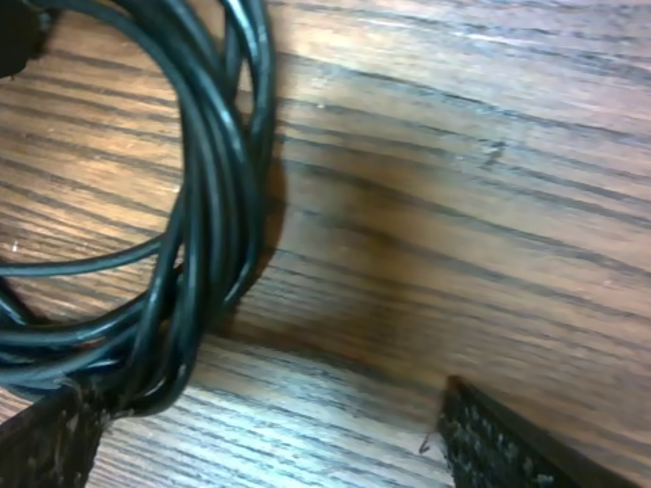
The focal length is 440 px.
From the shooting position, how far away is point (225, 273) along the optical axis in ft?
0.311

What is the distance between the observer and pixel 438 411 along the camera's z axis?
10.1cm

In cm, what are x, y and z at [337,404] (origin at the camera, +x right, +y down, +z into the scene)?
(0.2, 3.8, 10.4)

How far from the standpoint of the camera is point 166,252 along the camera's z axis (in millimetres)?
95

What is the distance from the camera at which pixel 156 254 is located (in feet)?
0.337

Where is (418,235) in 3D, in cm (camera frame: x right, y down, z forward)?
(1.9, -0.2, 9.7)

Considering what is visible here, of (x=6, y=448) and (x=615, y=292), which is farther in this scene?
(x=615, y=292)

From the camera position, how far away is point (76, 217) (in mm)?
104

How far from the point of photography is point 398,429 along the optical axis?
0.338 feet

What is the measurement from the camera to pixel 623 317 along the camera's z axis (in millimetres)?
95

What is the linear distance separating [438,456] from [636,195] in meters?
0.068

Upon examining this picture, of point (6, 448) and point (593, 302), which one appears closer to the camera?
point (6, 448)

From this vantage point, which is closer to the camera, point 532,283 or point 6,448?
point 6,448

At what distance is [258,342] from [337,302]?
0.021 metres

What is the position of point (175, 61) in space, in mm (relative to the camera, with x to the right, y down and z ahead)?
(-32, -39, 90)

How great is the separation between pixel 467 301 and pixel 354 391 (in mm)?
32

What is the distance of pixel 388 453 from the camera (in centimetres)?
10.4

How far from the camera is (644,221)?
0.092 m

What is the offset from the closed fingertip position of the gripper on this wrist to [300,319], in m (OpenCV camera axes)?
(0.004, -0.017, 0.007)

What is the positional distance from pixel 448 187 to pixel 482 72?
0.024 metres

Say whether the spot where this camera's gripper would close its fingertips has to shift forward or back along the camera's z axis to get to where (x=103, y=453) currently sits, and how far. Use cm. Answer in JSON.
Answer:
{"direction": "forward", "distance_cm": 1.9}

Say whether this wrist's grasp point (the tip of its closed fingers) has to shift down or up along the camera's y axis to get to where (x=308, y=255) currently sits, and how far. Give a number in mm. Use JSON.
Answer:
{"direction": "up", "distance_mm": 32}

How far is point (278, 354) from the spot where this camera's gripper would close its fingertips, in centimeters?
1.2

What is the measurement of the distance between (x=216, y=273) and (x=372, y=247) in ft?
0.113

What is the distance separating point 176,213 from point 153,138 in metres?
0.020
